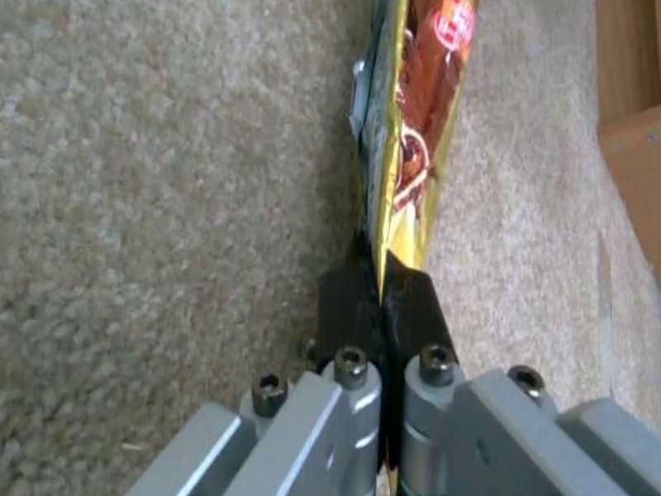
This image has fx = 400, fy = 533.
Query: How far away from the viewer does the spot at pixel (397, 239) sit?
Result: approximately 14.1 cm
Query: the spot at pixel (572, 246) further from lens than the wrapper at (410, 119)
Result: yes
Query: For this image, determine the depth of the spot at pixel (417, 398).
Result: approximately 8.8 cm
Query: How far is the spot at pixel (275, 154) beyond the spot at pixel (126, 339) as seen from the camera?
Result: approximately 3.2 cm
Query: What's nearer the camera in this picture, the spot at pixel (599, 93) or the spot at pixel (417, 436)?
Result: the spot at pixel (417, 436)
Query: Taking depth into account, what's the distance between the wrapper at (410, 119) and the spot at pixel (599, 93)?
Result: approximately 40.6 cm
